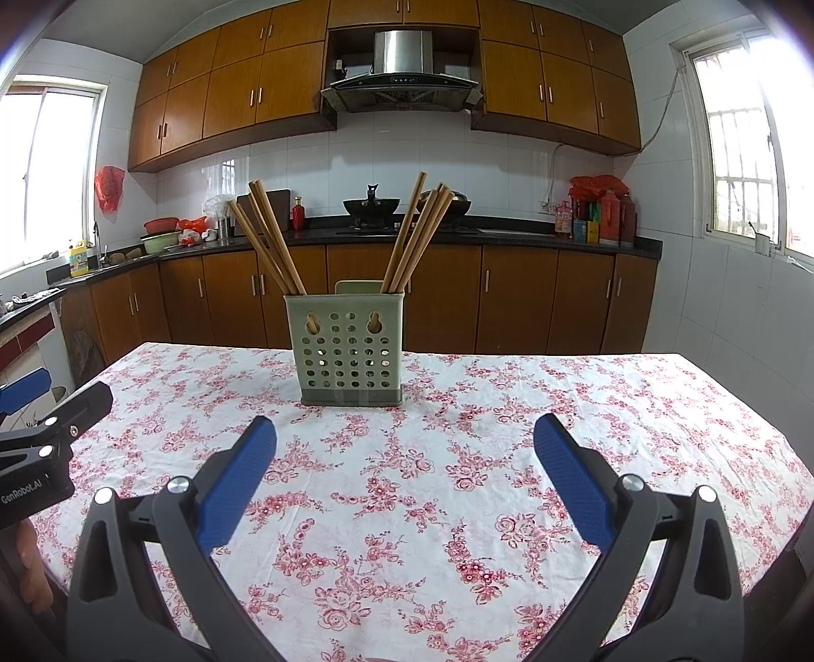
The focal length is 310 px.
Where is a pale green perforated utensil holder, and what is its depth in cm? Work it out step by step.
Pixel: (349, 364)
Edges: (343, 281), (343, 405)
Size in pixels = 405 − 281 = 124 px
True size ≈ 14.8 cm
Depth = focal length × true size / size in pixels = 310 × 14.8 / 124 = 37.0 cm
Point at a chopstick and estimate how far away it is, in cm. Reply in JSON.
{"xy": [397, 253], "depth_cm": 29.5}
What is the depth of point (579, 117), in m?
1.267
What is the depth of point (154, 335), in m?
1.404
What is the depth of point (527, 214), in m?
1.813
